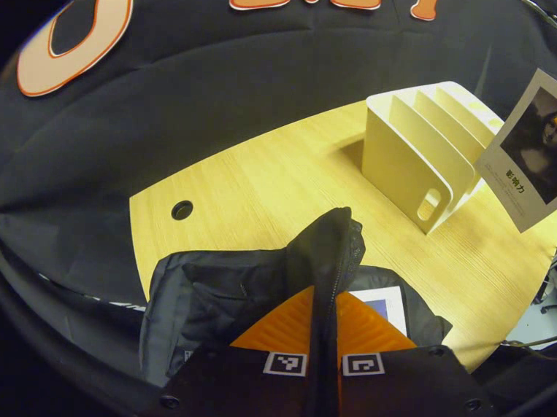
* **point (x=421, y=82) depth (from camera):** 603 mm
* **the wooden table at (x=261, y=178) depth (from camera):** 552 mm
* **farther target (point (x=162, y=189), the white bookshelf at (x=412, y=151)):** point (x=162, y=189)
* **distance between point (x=360, y=73) and the black schoolbag at (x=201, y=292):** 749 mm
* **the black schoolbag at (x=201, y=292) depth:** 335 mm
